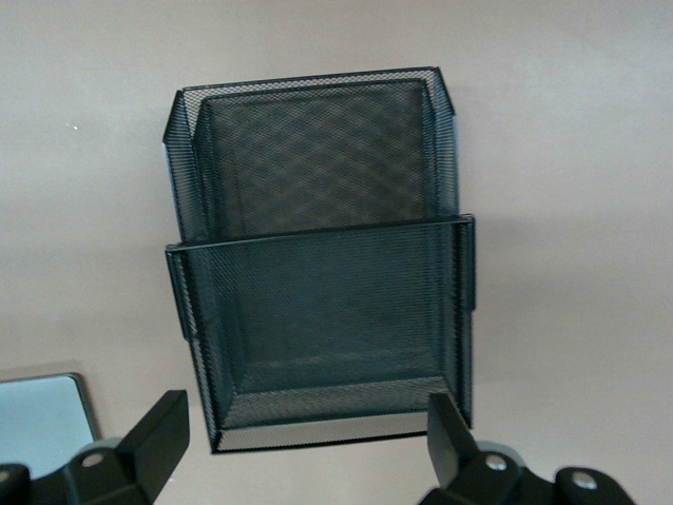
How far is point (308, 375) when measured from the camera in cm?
50.2

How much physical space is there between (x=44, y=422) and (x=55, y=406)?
0.029m

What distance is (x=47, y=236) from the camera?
0.479 meters

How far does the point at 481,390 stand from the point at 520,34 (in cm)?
43.2

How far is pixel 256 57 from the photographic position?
1.437 ft

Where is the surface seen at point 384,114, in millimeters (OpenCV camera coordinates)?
(54, -154, 454)

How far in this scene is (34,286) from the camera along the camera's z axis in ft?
1.615

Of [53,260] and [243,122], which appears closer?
[243,122]

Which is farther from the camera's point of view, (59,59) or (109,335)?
(109,335)

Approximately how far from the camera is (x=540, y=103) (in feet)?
1.493

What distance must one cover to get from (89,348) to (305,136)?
1.242ft

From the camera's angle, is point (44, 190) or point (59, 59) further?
point (44, 190)

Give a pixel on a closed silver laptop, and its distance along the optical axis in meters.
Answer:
[41, 422], 0.528 meters

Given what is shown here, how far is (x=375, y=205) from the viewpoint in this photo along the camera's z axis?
1.573 ft

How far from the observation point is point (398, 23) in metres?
0.433

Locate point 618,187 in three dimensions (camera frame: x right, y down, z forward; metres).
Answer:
(0.335, -0.078, 0.479)

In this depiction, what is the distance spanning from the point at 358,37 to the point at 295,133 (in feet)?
0.396

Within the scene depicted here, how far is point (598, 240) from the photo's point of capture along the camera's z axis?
1.619 ft

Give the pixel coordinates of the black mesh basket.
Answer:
(315, 306)
